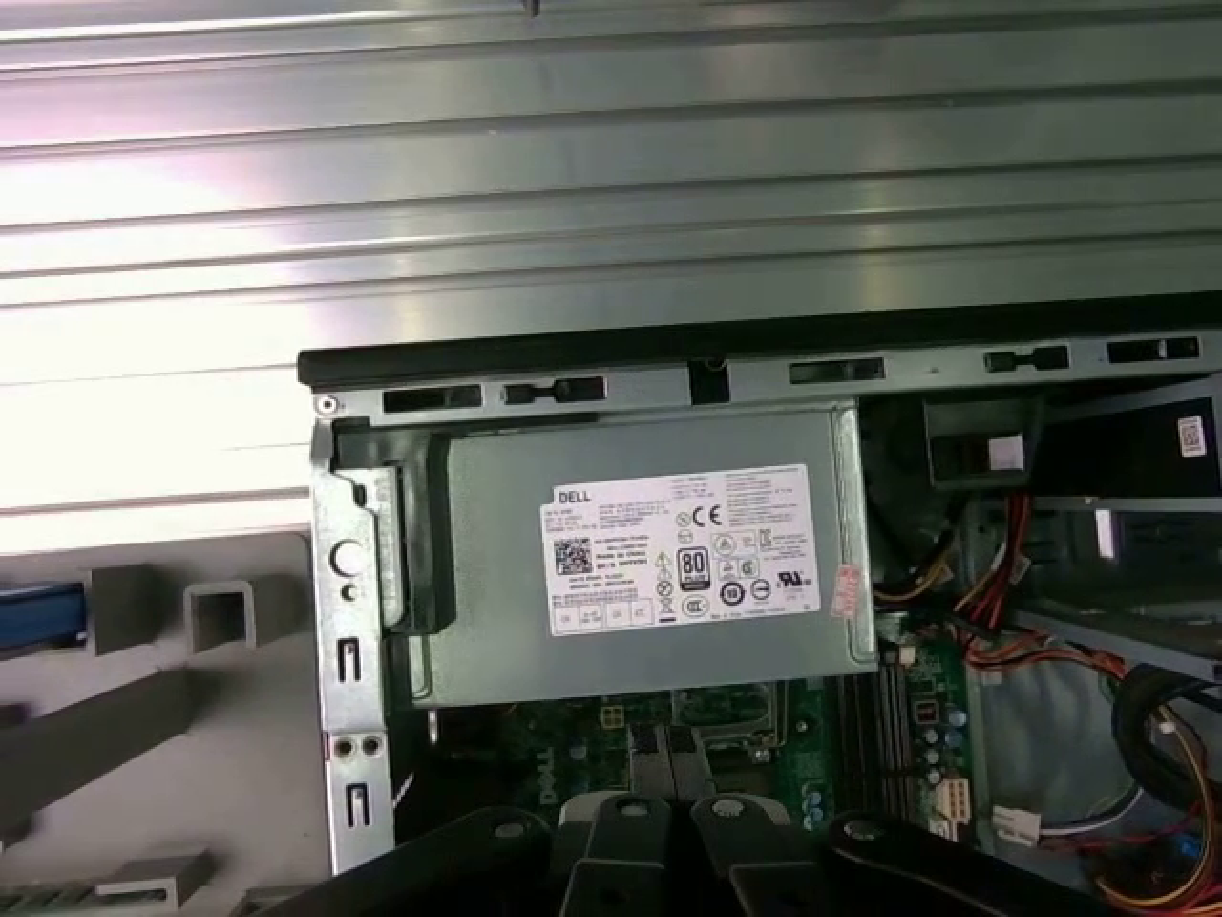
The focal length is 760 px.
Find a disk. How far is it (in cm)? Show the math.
Location: (39, 616)
Opposite edges: (38, 585), (45, 647)
Span in the image = sqrt((45 - 38)^2 + (647 - 585)^2) = 62 px
Real span: about 2.6 cm
Depth = focal length * real span / span in the image = 760 * 2.6 / 62 = 31.9 cm
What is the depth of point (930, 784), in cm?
35.1
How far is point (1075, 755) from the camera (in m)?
0.370
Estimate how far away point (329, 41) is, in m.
0.382
